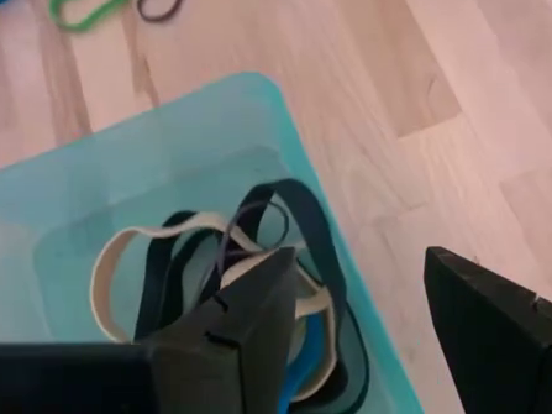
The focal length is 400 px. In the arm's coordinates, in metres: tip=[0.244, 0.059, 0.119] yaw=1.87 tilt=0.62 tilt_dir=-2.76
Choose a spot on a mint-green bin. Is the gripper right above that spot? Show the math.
Mint-green bin: at (20, 226)
Spot straight below the gripper: (350, 282)
Error right in the image ≈ -0.204 m
Error up in the image ≈ 0.033 m
Image right, in the arm's axes = (cos(yaw), sin(yaw)) = (cos(1.87), sin(1.87)) = (-0.295, 0.956)
Image up, in the arm's axes = (-sin(yaw), cos(yaw)) = (-0.956, -0.295)
Move = error right × image right + error up × image up = -0.204 × (-0.295, 0.956) + 0.033 × (-0.956, -0.295) = (0.029, -0.205) m
New position = tip + move = (0.244, 0.059) + (0.029, -0.205) = (0.273, -0.146) m
Distance to move = √(0.029² + (-0.205)²) = 0.207 m
Lined up (within 0.02 m)? 0.207 ≥ 0.02, so no
